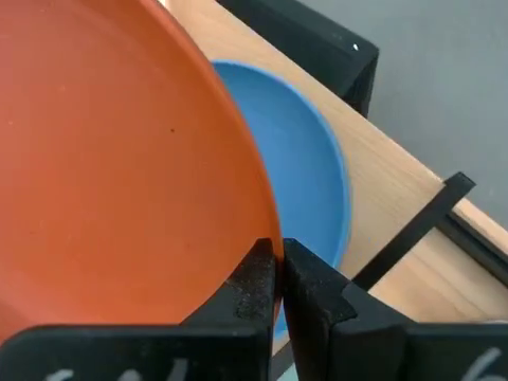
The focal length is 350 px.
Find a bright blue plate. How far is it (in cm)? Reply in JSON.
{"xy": [308, 181], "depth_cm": 21.2}
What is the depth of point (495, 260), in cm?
31.8
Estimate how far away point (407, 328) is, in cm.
3.8
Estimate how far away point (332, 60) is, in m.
0.804
